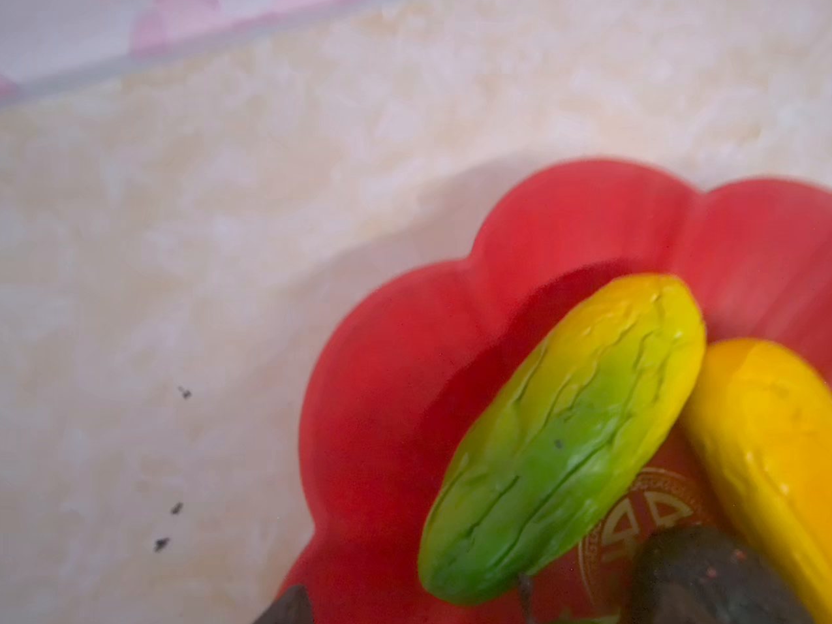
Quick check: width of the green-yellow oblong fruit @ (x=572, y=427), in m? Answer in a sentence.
For the green-yellow oblong fruit @ (x=572, y=427), the width is 0.046 m.
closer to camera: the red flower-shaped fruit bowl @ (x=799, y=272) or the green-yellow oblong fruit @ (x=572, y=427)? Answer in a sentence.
Comparing the red flower-shaped fruit bowl @ (x=799, y=272) with the green-yellow oblong fruit @ (x=572, y=427), the nearer to the camera is the green-yellow oblong fruit.
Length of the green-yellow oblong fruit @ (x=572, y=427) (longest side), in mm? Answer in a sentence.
End to end, the green-yellow oblong fruit @ (x=572, y=427) spans about 118 mm.
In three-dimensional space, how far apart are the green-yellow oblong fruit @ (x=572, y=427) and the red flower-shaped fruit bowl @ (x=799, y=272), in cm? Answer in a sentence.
Measured in 3D, the distance from the green-yellow oblong fruit @ (x=572, y=427) to the red flower-shaped fruit bowl @ (x=799, y=272) is 10.7 cm.
